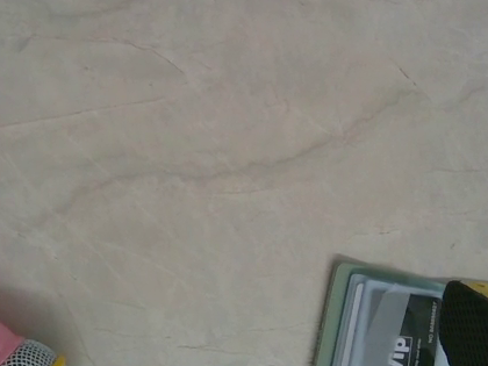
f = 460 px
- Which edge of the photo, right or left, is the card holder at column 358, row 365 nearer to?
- right
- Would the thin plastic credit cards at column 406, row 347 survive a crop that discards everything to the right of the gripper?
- no
